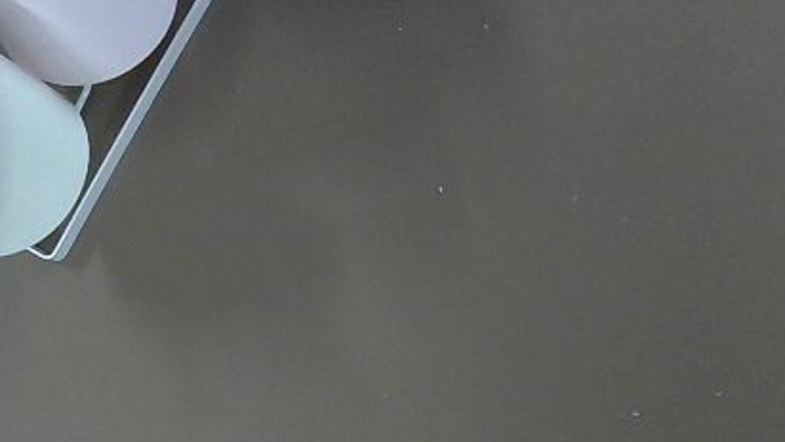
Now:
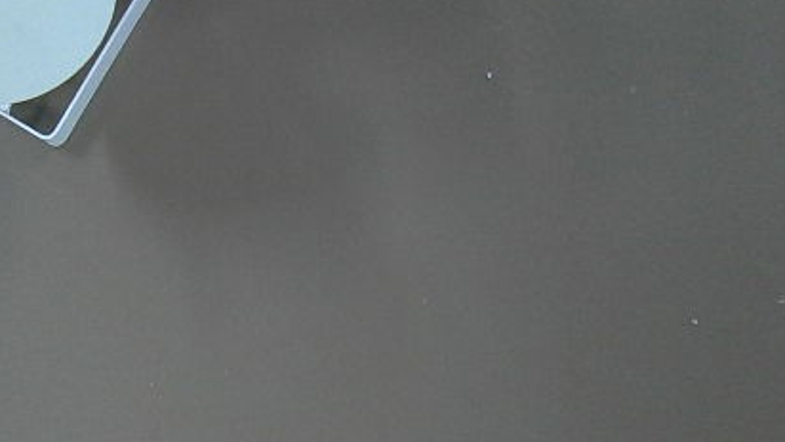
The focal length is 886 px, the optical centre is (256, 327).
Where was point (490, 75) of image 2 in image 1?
[442, 190]
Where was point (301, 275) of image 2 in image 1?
[275, 373]
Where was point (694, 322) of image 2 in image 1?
[634, 415]
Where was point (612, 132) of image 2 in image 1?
[555, 240]
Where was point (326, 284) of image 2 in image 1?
[297, 381]
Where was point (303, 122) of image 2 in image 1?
[274, 236]
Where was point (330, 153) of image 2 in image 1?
[298, 263]
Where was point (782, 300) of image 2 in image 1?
[717, 393]
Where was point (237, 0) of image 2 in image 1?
[213, 127]
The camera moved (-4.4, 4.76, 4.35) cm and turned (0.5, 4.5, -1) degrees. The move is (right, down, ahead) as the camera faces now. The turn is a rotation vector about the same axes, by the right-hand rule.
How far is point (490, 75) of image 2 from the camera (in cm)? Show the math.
In image 1: (442, 190)
Lens distortion: small
With the camera's turn undone = (442, 190) rotated by (-0.5, -4.5, 1) degrees = (372, 202)
Disparity in y = 202 − 75 = 127 px
Pixels from centre = 202 − 327 = -125 px
Depth = (focal length × move down − pixels from centre × move ahead) / disparity = (886 × 4.76 − (-125) × 4.35) / 127 = (4217.36 − (-543.75)) / 127 = 4761.11 / 127 = 37.5 cm
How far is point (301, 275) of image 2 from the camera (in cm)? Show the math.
In image 1: (275, 373)
Lens distortion: small
With the camera's turn undone = (275, 373) rotated by (-0.5, -4.5, 1) degrees = (204, 381)
Disparity in y = 381 − 275 = 106 px
Pixels from centre = 381 − 327 = 54 px
Depth = (focal length × move down − pixels from centre × move ahead) / disparity = (886 × 4.76 − 54 × 4.35) / 106 = (4217.36 − 234.9) / 106 = 3982.46 / 106 = 37.6 cm
